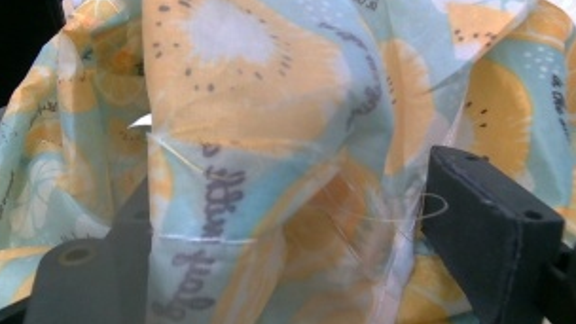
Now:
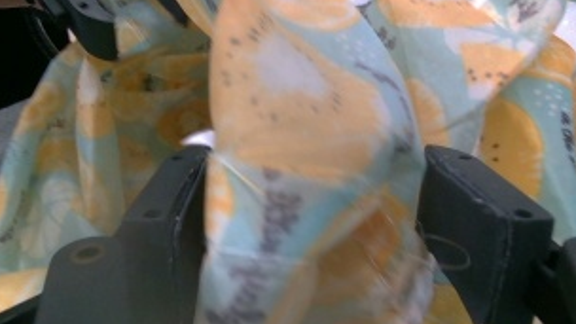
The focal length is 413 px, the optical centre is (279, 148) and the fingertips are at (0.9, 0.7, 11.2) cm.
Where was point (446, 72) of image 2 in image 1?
[431, 33]
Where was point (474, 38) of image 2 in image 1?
out of view
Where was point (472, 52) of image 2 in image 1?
[459, 12]
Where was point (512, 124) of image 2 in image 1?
[501, 87]
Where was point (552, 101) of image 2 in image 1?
[542, 64]
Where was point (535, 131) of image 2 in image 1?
[524, 94]
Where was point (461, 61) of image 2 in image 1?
[447, 21]
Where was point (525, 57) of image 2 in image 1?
[514, 18]
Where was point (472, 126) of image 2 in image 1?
[457, 87]
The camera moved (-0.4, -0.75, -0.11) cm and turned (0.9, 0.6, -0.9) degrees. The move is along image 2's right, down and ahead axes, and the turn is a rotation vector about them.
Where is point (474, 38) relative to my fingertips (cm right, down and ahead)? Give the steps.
Match in image 1: out of view, so can't triangulate
Depth ≈ 13.0 cm
Right of the camera = (x - centre x) × depth / focal length = (474 - 279) × 13.0 / 413 = 6.1 cm
Down from the camera = (y - centre y) × depth / focal length = (38 - 148) × 13.0 / 413 = -3.5 cm
Offset = (right, down, depth) - fingertips = (6.1, -3.5, 13.0) - (0.9, 0.7, 11.2) = (5.2, -4.2, 1.8) cm
Is that point where the fingertips would close? no
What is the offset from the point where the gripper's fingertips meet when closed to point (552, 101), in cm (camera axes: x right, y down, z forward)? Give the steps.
Match in image 1: (542, 64)
Lens distortion: small
Without the rotation = (542, 64) rotated by (-0.9, -0.6, 0.9) degrees = (536, 75)
Parallax in y = 75 - 101 = -26 px
Pixels from centre = 75 - 148 = -73 px
Depth = (focal length × move down - pixels from centre × move ahead) / parallax = (413 × (-0.75) - (-73) × (-0.11)) / (-26) = (-309.75 - 8.03) / (-26) = -317.78 / (-26) = 12.2 cm
Right of the camera = (x - centre x) × depth / focal length = (552 - 279) × 12.2 / 413 = 8.1 cm
Down from the camera = (y - centre y) × depth / focal length = (101 - 148) × 12.2 / 413 = -1.4 cm
Offset = (right, down, depth) - fingertips = (8.1, -1.4, 12.2) - (0.9, 0.7, 11.2) = (7.2, -2.1, 1.0) cm
Is that point where the fingertips would close? no
